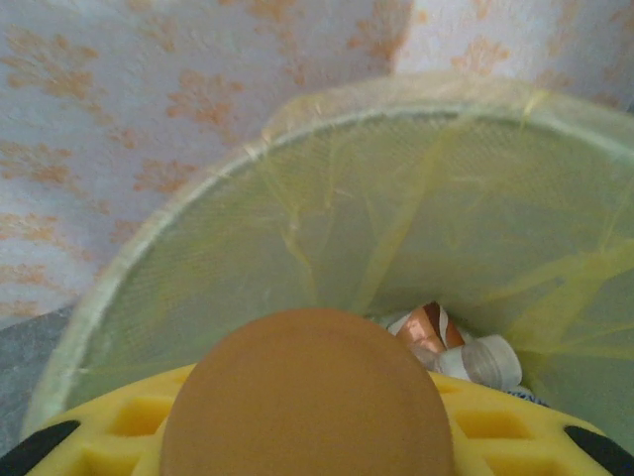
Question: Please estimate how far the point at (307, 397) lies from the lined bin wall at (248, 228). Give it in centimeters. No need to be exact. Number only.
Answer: 15

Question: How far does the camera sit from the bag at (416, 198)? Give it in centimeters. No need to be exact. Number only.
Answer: 21

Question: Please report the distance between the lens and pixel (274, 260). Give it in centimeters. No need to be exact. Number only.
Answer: 23

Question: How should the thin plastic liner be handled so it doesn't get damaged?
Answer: Gently, without snagging or tearing it

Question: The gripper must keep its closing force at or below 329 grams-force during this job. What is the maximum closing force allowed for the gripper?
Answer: 329 grams-force

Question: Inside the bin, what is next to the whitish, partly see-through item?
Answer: A shiny copper-brown item is next to it.

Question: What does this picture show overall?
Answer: A yellow gripper with a round brown object in front of it is over a lined bin holding a few discarded items, with a floral-patterned surface behind.

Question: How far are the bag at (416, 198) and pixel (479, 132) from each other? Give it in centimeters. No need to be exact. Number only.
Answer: 6

